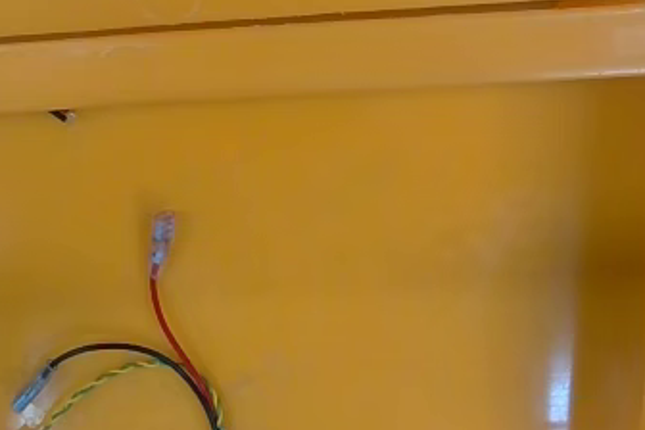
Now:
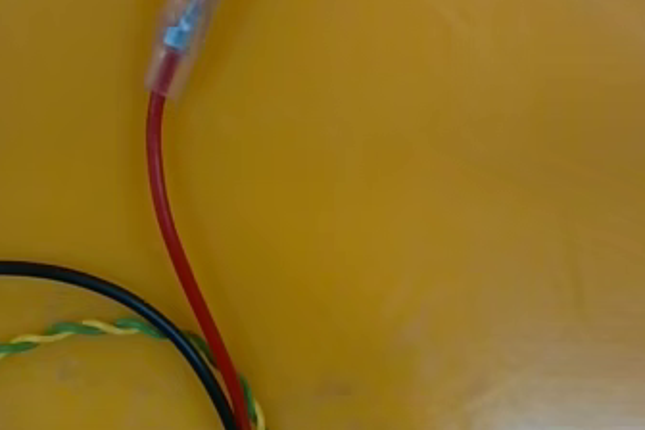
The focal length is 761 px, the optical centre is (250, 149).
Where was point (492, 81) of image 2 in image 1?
[286, 256]
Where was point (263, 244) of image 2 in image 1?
[204, 327]
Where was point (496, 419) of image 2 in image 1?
[317, 387]
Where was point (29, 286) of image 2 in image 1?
[113, 352]
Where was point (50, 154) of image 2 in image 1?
[114, 302]
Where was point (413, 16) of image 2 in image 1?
[249, 236]
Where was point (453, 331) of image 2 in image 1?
[291, 353]
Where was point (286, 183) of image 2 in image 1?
[209, 303]
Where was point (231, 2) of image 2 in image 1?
[175, 240]
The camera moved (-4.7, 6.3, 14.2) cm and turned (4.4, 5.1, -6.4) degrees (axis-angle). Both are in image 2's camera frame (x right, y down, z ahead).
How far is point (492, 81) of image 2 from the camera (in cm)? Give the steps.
In image 1: (286, 256)
Lens distortion: small
Without the rotation = (286, 256) rotated by (-4.4, -5.1, 6.4) degrees = (203, 316)
Disparity in x = 203 - 492 = -289 px
Pixels from centre = 203 - 250 = -47 px
Depth = (focal length * move right - pixels from centre * move ahead) / disparity = (761 * (-4.7) - (-47) * 14.2) / (-289) = (-3576.7 - (-667.4)) / (-289) = -2909.3 / (-289) = 10.1 cm
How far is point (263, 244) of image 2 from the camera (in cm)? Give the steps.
In image 1: (204, 327)
Lens distortion: small
Without the rotation = (204, 327) rotated by (-4.4, -5.1, 6.4) degrees = (110, 382)
Disparity in x = 110 - 263 = -153 px
Pixels from centre = 110 - 250 = -140 px
Depth = (focal length * move right - pixels from centre * move ahead) / disparity = (761 * (-4.7) - (-140) * 14.2) / (-153) = (-3576.7 - (-1988)) / (-153) = -1588.7 / (-153) = 10.4 cm
